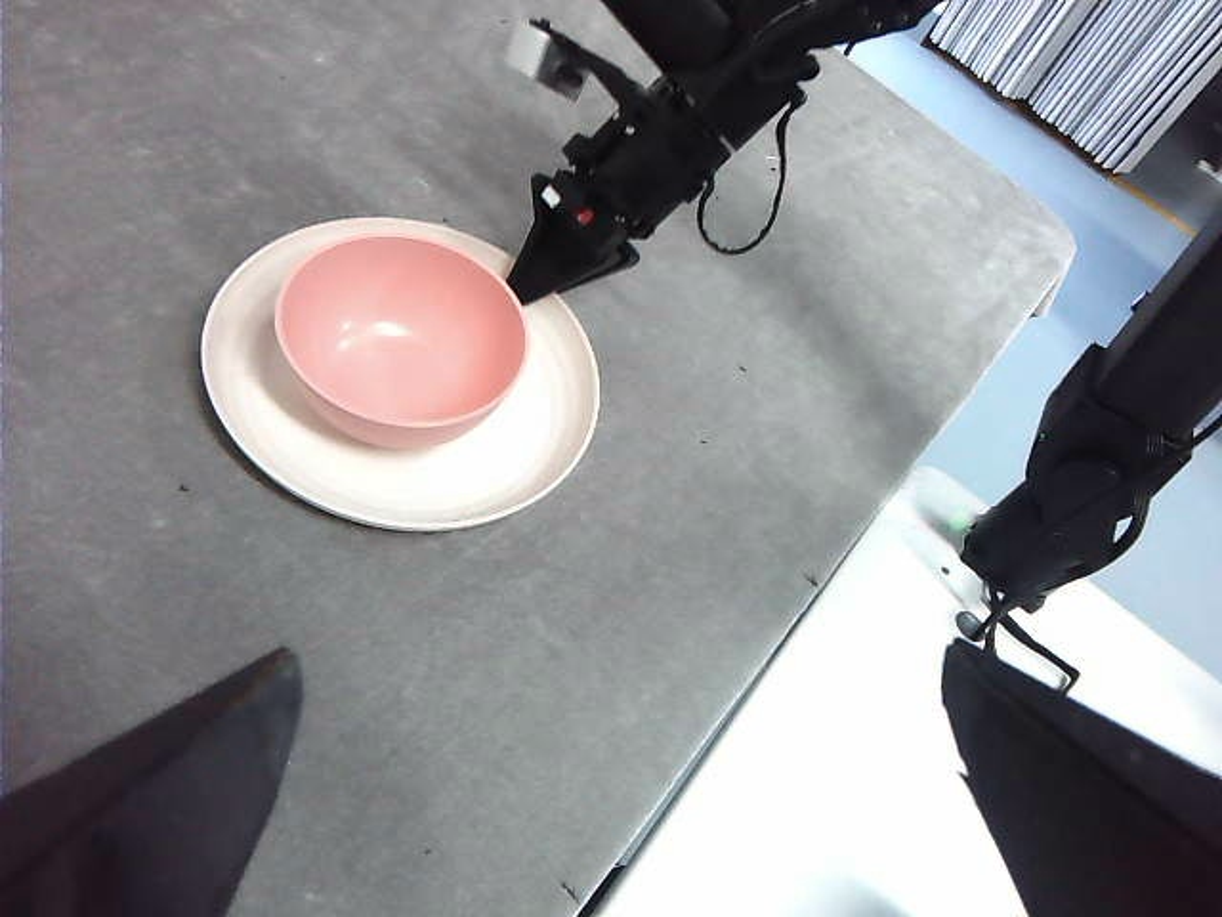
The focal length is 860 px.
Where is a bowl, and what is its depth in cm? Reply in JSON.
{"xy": [403, 342], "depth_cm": 48.2}
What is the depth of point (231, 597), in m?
0.378
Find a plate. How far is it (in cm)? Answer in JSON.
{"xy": [480, 469], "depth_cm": 45.5}
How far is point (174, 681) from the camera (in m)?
0.351
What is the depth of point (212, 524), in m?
0.395
